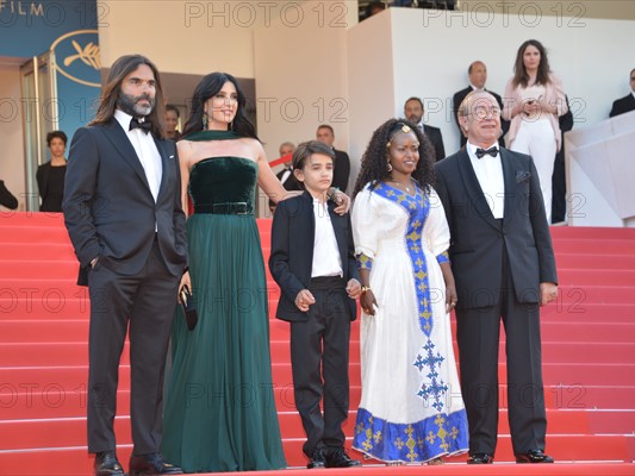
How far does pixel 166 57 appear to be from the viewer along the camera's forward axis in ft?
52.6

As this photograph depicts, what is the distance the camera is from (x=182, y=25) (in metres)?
16.2

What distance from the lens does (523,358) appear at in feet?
19.5

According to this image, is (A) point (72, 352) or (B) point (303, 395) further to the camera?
(A) point (72, 352)

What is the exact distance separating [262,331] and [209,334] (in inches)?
9.6

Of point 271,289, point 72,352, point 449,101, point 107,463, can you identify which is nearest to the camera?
point 107,463

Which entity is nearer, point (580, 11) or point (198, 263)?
point (198, 263)

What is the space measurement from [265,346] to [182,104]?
12540 millimetres

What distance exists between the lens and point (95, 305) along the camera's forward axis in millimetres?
4973

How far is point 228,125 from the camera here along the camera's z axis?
5.76m

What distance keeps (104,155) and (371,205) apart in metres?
1.50

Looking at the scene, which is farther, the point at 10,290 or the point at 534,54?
the point at 534,54

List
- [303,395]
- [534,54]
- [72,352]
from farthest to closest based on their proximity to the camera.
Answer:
[534,54] > [72,352] > [303,395]

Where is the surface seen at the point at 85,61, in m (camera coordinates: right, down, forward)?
(-2.93, -2.23, 15.65)

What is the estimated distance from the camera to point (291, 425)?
693 cm

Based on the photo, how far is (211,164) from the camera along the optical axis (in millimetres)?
5608

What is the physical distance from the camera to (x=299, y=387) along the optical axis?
5.85 meters

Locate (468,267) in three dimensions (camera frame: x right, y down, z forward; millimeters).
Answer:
(736, 142, 6073)

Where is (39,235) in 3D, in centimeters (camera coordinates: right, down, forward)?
(-222, -2, 993)

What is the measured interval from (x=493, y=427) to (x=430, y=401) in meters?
0.33

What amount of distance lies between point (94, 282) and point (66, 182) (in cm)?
44

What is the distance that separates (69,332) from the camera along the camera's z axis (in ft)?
26.3

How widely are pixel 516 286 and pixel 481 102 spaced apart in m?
0.94
